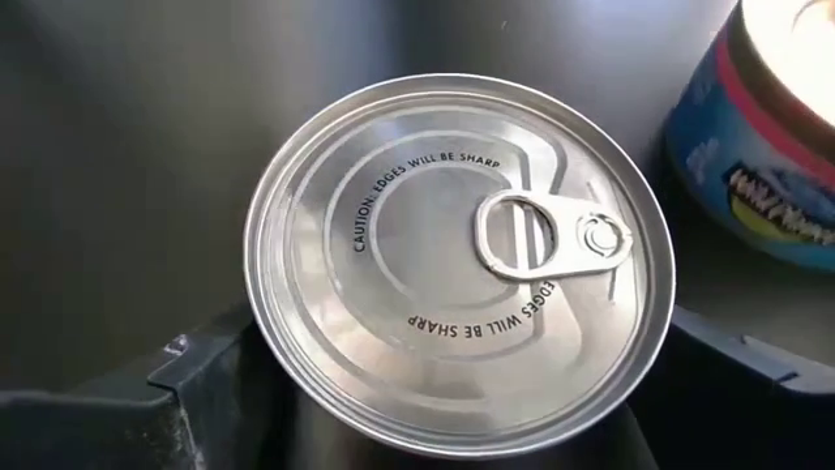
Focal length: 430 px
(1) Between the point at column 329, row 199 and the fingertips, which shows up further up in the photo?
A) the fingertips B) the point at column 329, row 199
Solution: B)
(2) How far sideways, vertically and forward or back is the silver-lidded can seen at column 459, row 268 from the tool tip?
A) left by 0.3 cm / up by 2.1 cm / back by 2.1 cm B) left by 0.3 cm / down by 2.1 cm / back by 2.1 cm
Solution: A)
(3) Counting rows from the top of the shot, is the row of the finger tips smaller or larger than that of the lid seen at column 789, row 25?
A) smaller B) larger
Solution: B)
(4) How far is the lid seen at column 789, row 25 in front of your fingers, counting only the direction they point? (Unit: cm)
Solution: 1.8 cm
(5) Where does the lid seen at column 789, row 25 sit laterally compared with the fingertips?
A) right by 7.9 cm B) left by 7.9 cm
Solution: A)
